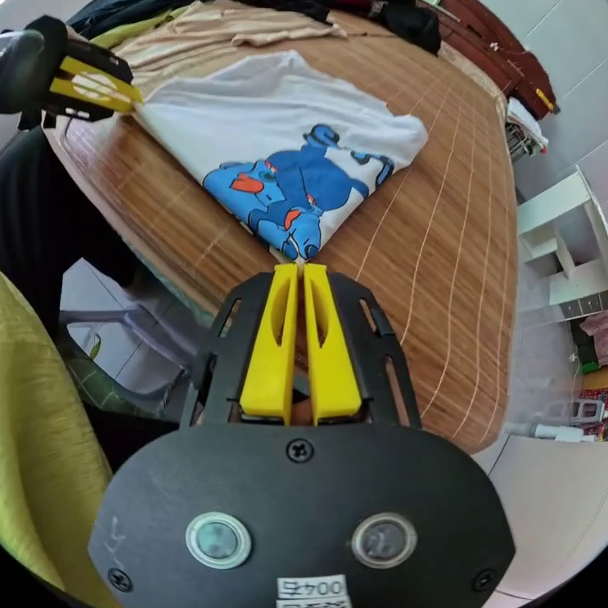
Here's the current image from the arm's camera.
Next: the surface at (412, 245) or the surface at (424, 392), which is closer to the camera?
[A] the surface at (424, 392)
[B] the surface at (412, 245)
Answer:
[A] the surface at (424, 392)
I'd like the distance from the camera to the surface at (390, 310).
[A] 0.165 meters
[B] 0.602 meters
[C] 0.316 meters
[D] 0.087 meters
Answer:
[C] 0.316 meters
In terms of distance from the camera, does the surface at (326, 237) exceed the surface at (479, 367)?
[A] No
[B] Yes
Answer:
[A] No
